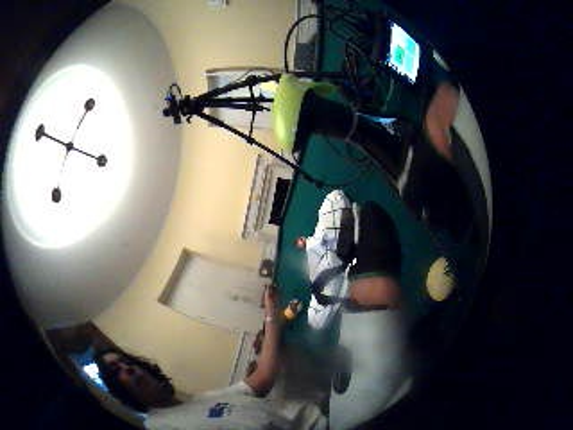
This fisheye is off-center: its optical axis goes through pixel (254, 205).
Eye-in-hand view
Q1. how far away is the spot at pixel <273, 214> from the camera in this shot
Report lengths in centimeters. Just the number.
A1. 266.0

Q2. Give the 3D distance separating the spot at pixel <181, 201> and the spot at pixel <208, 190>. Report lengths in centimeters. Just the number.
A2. 78.2

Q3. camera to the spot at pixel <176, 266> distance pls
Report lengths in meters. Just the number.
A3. 2.654

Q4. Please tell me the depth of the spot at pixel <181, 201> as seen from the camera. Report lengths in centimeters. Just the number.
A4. 320.8

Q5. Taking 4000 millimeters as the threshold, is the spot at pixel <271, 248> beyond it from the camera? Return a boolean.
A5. false

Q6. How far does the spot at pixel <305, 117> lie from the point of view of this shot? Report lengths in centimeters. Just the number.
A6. 10.2

